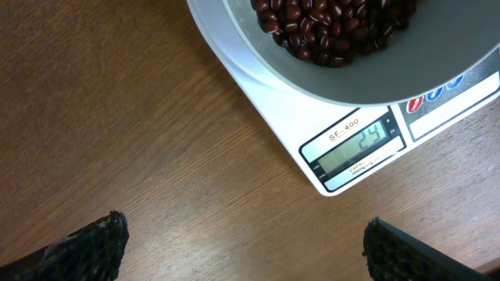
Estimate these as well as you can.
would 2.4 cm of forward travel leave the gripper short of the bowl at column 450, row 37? yes
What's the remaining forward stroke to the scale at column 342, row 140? 9.1 cm
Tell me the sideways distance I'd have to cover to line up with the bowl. right: 8.6 cm
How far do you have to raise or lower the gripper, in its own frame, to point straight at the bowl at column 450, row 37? up: 6.5 cm
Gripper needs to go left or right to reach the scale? right
